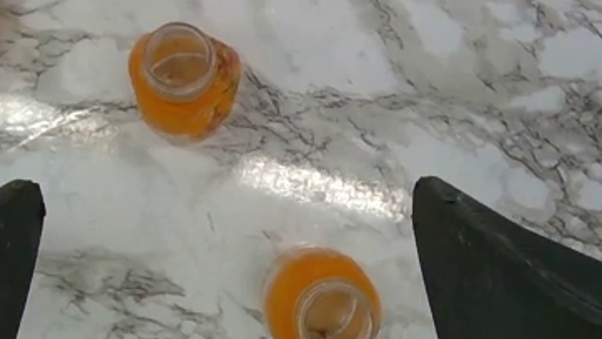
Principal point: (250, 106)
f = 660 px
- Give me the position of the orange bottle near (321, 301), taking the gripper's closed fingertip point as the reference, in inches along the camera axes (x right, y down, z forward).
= (1.7, 3.1, 7.1)
